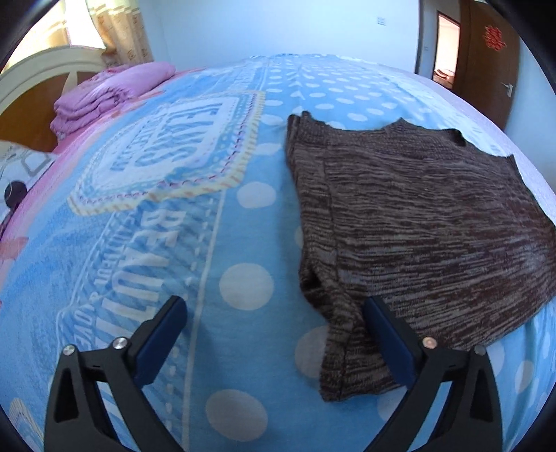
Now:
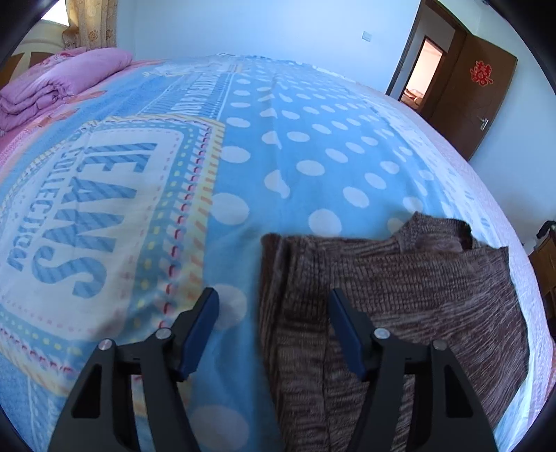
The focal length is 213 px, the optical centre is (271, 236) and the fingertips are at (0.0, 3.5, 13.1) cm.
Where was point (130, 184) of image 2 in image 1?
[209, 119]
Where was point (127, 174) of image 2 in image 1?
[205, 116]
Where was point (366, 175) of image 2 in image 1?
[367, 109]
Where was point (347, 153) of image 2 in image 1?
[354, 100]
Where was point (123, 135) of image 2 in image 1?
[196, 104]
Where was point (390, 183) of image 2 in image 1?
[388, 112]
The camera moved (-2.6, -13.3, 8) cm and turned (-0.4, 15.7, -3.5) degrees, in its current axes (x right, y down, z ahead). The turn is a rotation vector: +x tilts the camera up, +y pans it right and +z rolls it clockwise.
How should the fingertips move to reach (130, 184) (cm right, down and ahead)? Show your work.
Same point in image 1: (209, 119)
Lens distortion: too large to triangulate
Depth ~ 15.1 cm
Right of the camera ~ -12.2 cm
Down from the camera ~ -4.5 cm
From the fingertips = (right, down, depth) - fingertips = (-12.2, -4.5, 15.1) - (0.0, 3.5, 13.1) = (-12.2, -8.0, 2.0) cm
Between the fingers? no
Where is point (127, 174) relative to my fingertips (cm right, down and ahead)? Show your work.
Same point in image 1: (205, 116)
Lens distortion: too large to triangulate
Depth ~ 15.7 cm
Right of the camera ~ -13.3 cm
Down from the camera ~ -5.8 cm
From the fingertips = (right, down, depth) - fingertips = (-13.3, -5.8, 15.7) - (0.0, 3.5, 13.1) = (-13.3, -9.3, 2.6) cm
Between the fingers? no
